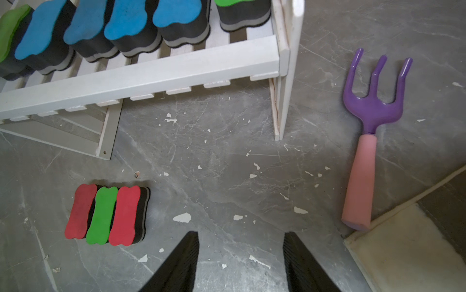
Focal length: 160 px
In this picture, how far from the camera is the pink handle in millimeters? 181
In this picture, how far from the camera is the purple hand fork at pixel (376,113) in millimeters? 212
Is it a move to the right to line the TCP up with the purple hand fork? yes
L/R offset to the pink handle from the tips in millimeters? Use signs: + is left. -133
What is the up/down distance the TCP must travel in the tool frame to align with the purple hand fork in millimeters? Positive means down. -30
